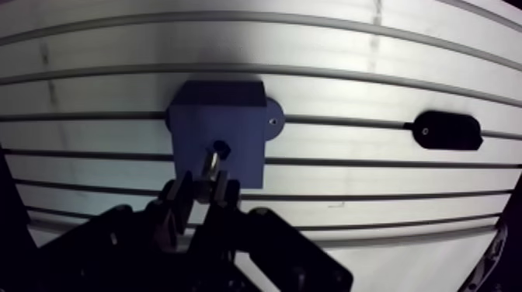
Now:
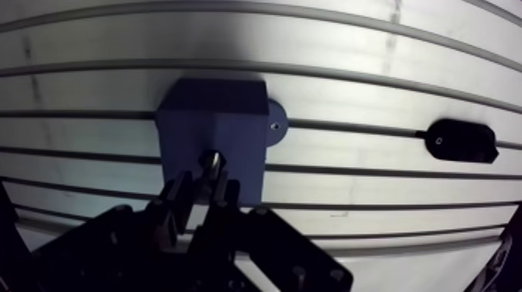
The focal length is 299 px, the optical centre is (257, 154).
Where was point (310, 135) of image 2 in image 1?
[305, 129]
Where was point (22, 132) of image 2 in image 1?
[37, 135]
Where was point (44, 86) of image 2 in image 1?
[61, 90]
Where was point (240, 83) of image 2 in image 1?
[241, 83]
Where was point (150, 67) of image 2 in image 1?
[160, 71]
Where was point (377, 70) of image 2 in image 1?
[363, 68]
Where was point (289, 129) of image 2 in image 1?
[286, 124]
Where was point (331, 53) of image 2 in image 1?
[321, 55]
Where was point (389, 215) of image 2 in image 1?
[384, 205]
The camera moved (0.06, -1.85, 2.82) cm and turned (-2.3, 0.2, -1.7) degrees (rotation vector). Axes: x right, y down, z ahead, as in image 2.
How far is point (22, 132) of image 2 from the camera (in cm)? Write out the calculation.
Same point in image 1: (37, 135)
Lens distortion: too large to triangulate
Depth by eye ≈ 26.6 cm
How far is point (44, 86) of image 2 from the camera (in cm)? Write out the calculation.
Same point in image 1: (61, 90)
Lens distortion: too large to triangulate
Depth by eye ≈ 24.0 cm
